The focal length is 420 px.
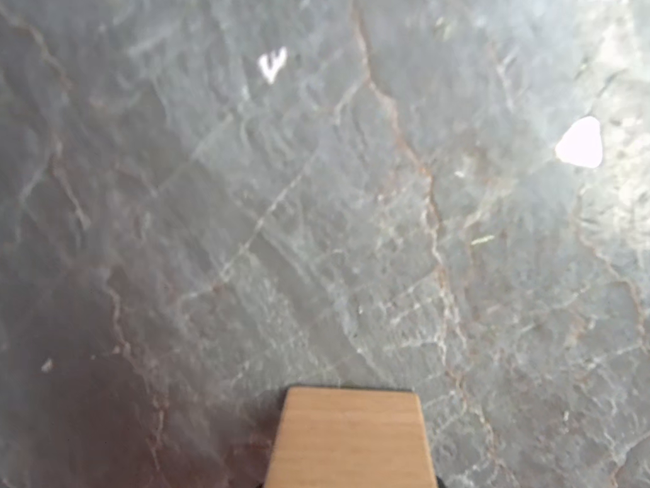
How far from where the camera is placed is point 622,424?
9.6cm

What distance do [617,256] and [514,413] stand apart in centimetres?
4.0

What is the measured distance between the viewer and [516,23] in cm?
7.5

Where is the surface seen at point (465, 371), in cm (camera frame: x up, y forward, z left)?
(-2.7, 9.4, -3.2)

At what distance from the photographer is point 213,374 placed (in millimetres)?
97

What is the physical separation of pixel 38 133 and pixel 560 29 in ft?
0.322

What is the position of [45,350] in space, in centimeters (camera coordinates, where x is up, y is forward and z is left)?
(-2.2, 9.8, 6.2)

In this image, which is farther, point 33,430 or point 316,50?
point 33,430

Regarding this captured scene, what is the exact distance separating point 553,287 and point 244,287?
0.215 ft

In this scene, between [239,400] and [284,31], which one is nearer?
[284,31]

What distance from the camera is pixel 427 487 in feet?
0.230

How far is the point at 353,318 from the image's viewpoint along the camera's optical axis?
0.301ft

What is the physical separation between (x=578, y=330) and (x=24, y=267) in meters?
0.119

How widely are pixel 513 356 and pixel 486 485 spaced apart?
35mm

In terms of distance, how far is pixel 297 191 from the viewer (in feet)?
0.279

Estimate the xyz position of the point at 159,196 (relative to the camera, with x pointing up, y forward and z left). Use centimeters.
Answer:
(0.9, 8.7, 3.3)

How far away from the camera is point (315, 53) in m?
0.078

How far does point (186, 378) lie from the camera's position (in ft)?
0.321

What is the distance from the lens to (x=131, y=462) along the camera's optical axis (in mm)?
105

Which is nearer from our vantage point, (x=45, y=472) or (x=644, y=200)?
(x=644, y=200)
